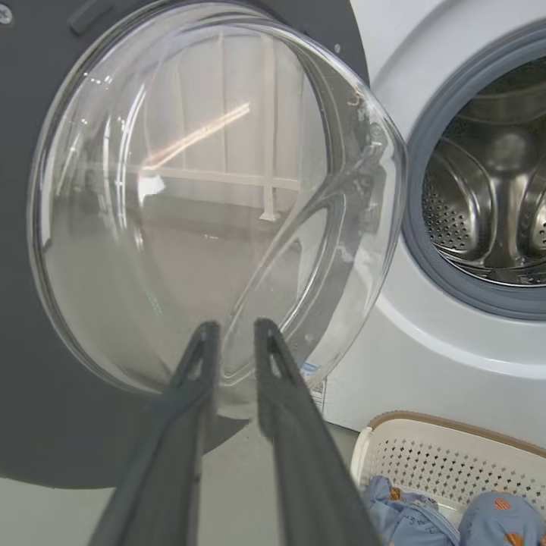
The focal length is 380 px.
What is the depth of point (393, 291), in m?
0.52
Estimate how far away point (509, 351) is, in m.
0.49
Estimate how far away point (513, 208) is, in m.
0.69
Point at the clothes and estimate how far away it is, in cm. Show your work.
Position in the image: (491, 522)
Edges: (462, 518), (543, 518)
Apparent size = 543 - 462 = 81 px
Actual size ≈ 9.6 cm
Depth = focal length · actual size / apparent size = 380 · 9.6 / 81 = 45.0 cm
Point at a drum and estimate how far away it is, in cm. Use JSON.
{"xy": [544, 167], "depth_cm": 63.8}
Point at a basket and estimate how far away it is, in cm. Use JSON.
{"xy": [468, 456], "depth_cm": 52.2}
